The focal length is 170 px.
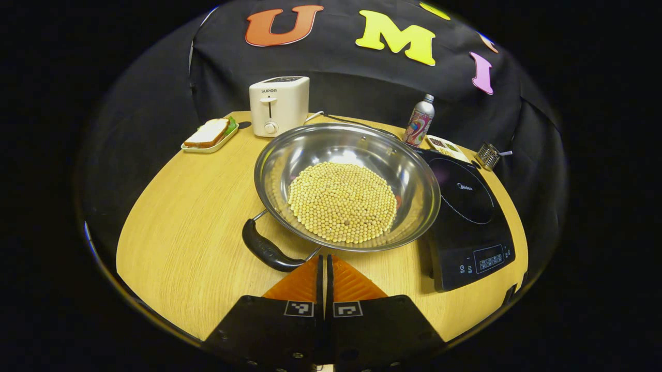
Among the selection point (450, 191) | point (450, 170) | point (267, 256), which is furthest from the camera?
point (450, 170)

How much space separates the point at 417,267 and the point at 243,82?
2.692 ft

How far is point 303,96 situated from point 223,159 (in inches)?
10.24

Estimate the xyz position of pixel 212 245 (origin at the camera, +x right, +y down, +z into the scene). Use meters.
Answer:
(-0.158, 0.086, 0.170)

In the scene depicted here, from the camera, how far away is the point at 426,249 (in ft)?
0.670

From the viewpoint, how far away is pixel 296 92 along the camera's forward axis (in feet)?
0.954

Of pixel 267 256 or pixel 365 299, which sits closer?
pixel 365 299

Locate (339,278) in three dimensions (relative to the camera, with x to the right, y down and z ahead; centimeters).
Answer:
(0.6, 7.3, 10.3)

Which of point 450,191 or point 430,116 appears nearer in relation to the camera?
point 450,191

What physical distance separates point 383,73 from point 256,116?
19.99 inches

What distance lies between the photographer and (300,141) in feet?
0.928

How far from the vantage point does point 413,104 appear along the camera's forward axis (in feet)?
1.763

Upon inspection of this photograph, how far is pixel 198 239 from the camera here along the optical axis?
169 mm

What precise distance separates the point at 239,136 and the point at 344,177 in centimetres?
30.2

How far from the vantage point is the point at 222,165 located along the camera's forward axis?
11.11 inches

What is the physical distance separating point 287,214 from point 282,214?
15 mm

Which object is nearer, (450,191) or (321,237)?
(321,237)

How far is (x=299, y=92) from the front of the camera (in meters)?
0.304

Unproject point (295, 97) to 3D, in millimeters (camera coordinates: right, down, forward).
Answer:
(-74, -224, 298)

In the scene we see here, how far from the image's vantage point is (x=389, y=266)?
0.608ft

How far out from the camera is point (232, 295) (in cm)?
12.9

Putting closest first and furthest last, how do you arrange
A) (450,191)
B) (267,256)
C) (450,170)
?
1. (267,256)
2. (450,191)
3. (450,170)

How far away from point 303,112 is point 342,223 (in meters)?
0.348
